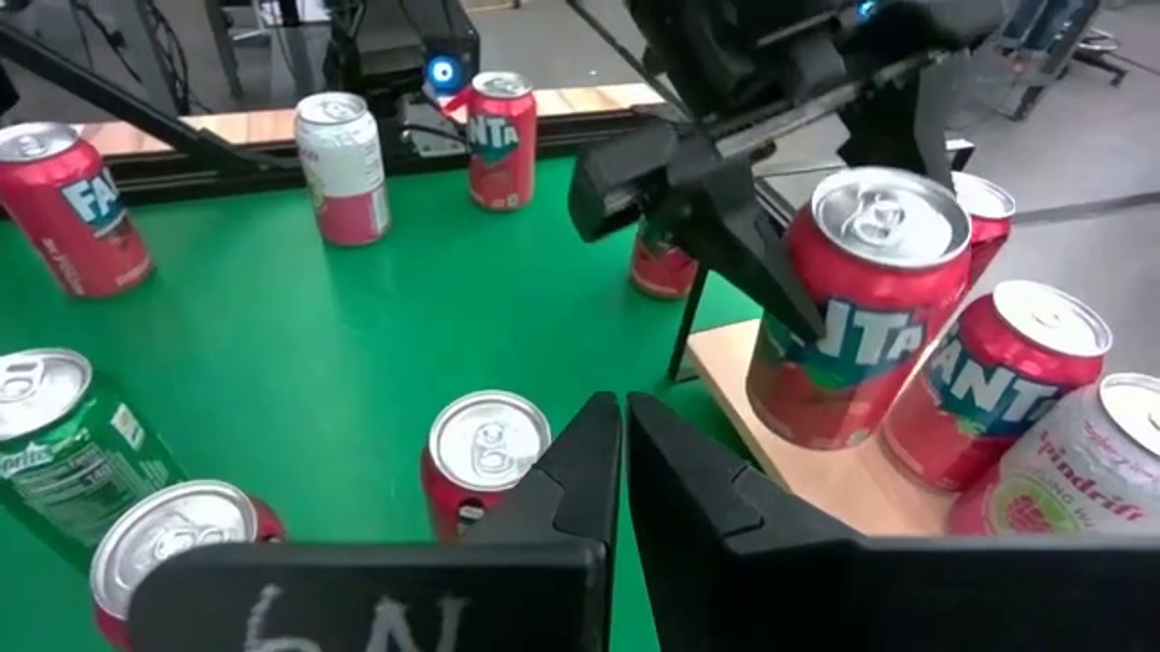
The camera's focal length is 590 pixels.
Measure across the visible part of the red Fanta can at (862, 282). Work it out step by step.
Actual size ~ 12.6 cm
Endpoints: (780, 435), (920, 175)
Size in the image = sqrt((920 - 780)**2 + (435 - 175)**2) = 295 px
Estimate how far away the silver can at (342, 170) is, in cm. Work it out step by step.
Actual size ~ 12.6 cm
Endpoints: (329, 93), (356, 243)
Size in the image = sqrt((356 - 329)**2 + (243 - 93)**2) = 152 px
Depth = focal length * actual size / size in the image = 590 * 12.6 / 152 = 48.9 cm
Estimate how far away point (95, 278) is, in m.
0.447
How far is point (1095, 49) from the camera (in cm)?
329.2
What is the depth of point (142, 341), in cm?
43.8
